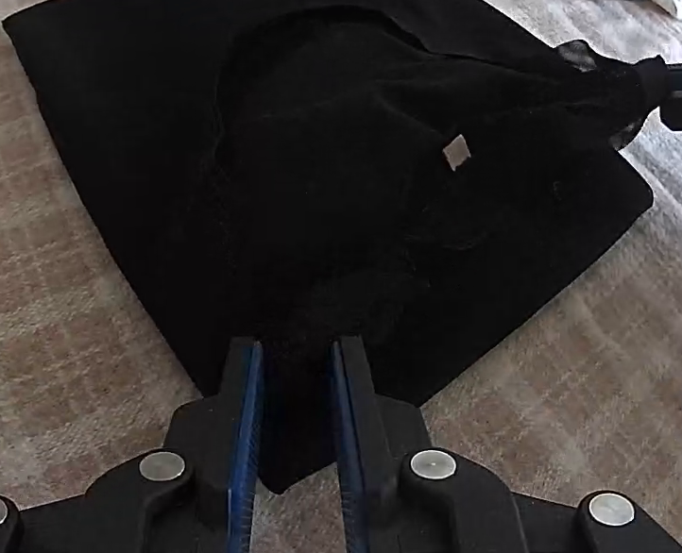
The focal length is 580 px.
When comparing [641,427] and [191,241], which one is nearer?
[191,241]

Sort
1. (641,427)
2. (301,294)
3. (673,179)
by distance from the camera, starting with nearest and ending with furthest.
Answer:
1. (301,294)
2. (641,427)
3. (673,179)

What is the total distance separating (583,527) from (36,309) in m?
0.150

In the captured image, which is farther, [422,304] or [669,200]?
[669,200]

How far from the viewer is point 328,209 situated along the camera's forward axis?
174 millimetres

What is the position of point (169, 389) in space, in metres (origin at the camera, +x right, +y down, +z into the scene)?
(-0.046, 0.032, 0.154)

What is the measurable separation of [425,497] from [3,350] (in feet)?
0.413

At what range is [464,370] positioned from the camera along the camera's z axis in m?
0.180

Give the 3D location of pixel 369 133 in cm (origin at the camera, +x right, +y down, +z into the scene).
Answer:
(1.0, -4.7, 18.7)

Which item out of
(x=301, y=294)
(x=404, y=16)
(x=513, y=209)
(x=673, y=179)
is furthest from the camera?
(x=673, y=179)

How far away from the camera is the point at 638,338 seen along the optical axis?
0.692 ft

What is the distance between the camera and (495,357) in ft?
0.618

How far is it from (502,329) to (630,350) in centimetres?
6.2

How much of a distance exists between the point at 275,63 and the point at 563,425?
16.4 centimetres

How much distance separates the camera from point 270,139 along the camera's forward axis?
18.1 cm

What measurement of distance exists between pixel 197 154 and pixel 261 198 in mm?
28

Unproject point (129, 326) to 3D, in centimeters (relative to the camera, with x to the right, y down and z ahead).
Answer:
(-6.0, 1.5, 16.0)

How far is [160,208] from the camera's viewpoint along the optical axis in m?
0.172

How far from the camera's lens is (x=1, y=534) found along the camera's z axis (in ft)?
0.204

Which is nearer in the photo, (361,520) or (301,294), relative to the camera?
(361,520)

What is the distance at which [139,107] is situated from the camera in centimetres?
18.8

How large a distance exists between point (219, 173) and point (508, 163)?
10.9 centimetres

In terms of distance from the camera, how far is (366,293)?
0.566ft
